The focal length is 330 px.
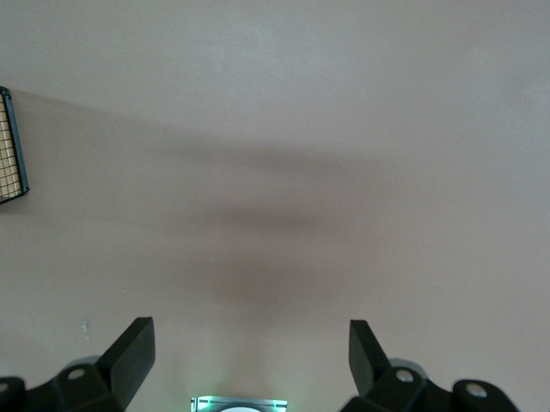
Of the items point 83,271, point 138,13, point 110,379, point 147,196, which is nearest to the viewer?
point 110,379

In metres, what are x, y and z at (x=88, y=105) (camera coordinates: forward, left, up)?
(0.484, 0.276, 0.150)

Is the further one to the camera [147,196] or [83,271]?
[83,271]

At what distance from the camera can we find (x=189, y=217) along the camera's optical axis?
545 millimetres

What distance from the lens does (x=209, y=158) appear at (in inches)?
20.28

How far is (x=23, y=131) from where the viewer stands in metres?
0.49

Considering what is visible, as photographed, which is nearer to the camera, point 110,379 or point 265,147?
point 110,379

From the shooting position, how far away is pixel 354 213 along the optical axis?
1.819ft

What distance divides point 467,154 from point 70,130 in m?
0.62

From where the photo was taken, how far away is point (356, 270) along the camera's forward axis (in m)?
0.59

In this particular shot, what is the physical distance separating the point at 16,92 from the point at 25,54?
2.17 inches

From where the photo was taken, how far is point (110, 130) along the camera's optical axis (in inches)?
19.55

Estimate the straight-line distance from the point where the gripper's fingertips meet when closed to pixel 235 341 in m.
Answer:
0.51

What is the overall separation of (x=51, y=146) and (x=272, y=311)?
1.480 feet

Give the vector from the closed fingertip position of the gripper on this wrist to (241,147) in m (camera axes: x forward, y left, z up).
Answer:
(0.348, 0.045, 0.152)

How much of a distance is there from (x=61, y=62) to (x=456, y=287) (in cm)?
74.1

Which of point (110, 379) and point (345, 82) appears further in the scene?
point (345, 82)

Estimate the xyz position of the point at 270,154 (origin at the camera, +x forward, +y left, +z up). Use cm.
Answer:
(51.7, 1.1, 8.3)

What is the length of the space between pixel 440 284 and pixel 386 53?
0.41 metres

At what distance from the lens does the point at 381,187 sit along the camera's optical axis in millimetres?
543

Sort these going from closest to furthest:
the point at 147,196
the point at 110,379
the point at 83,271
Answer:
the point at 110,379 < the point at 147,196 < the point at 83,271

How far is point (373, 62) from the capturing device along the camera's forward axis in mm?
481

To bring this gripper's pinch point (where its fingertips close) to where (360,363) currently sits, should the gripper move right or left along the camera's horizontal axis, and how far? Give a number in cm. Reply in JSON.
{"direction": "right", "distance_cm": 4.4}

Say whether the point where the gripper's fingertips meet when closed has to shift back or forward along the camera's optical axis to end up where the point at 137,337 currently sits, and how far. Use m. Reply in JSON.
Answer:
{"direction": "back", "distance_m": 0.032}

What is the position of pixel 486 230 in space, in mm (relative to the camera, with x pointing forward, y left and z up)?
(575, -366, -40)

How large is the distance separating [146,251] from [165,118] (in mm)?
225

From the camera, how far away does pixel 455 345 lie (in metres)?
0.65
